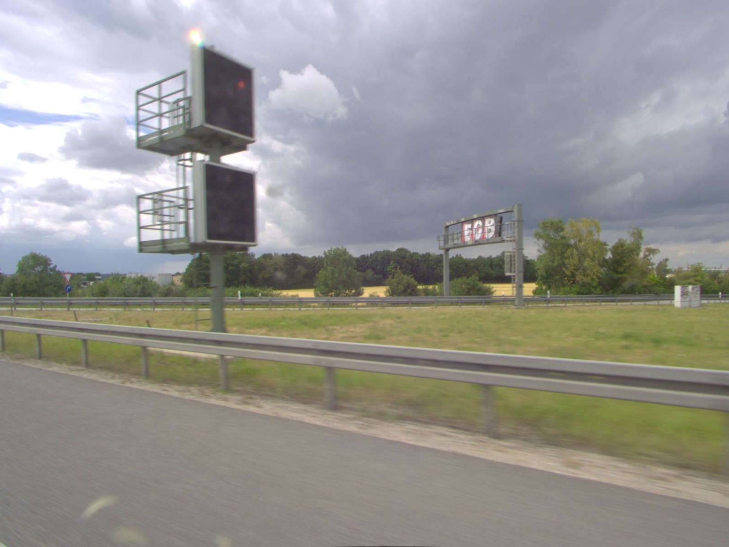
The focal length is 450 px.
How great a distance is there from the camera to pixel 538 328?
1627 centimetres

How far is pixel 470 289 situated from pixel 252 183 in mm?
38895

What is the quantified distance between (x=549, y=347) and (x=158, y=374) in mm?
8908

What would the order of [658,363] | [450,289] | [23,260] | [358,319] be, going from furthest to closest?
1. [23,260]
2. [450,289]
3. [358,319]
4. [658,363]

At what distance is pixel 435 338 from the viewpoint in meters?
13.4

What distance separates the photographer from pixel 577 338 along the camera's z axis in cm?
1327

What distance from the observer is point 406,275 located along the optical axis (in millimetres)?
44606

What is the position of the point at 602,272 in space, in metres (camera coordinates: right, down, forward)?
(27.72, -0.14, 50.90)

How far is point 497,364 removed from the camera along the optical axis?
8.53m

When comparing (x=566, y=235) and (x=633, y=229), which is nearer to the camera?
(x=566, y=235)

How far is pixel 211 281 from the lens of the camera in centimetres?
996

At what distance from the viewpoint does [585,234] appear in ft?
174

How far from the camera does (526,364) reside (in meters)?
8.71

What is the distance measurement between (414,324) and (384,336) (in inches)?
168

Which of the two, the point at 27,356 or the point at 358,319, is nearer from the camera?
the point at 27,356

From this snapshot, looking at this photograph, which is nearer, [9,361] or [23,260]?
[9,361]

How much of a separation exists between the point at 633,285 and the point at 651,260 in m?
14.0

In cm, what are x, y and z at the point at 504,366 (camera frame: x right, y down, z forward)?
(266, 169, 835)

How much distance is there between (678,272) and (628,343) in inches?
3253

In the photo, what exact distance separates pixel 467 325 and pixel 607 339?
5.76 meters

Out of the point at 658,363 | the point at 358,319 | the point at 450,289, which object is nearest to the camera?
the point at 658,363

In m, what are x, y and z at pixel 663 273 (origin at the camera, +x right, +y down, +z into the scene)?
(47.71, 0.06, 69.37)

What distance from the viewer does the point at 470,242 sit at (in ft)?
125
